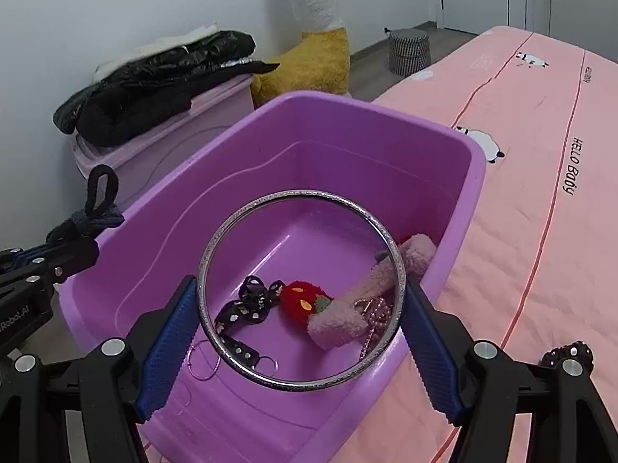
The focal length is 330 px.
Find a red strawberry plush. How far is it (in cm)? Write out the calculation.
Pixel: (301, 299)
Endpoints: (287, 316), (315, 285)
Size in pixels = √((315 − 287)² + (316 − 285)²) = 42 px
Physical size ≈ 4.7 cm
Distance from the camera = focal length × physical size ÷ size in pixels = 330 × 4.7 ÷ 42 = 36.9 cm
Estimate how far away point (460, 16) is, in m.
2.302
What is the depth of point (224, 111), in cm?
108.3
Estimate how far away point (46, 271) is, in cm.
11.9
